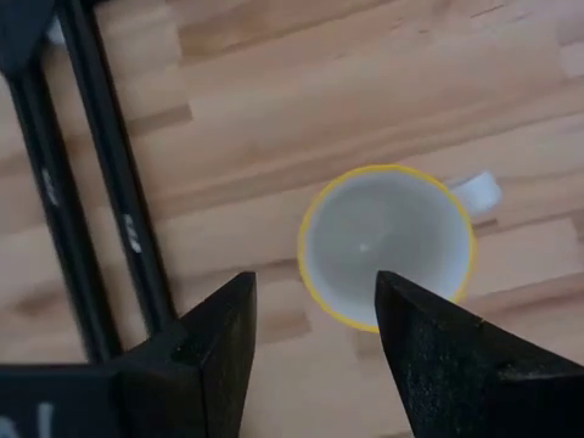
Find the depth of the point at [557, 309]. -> 292 millimeters
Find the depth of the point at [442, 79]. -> 289 millimeters
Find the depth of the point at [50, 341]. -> 324 millimeters
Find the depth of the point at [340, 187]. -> 198 millimeters
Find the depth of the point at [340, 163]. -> 299 millimeters
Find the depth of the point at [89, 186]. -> 313 millimeters
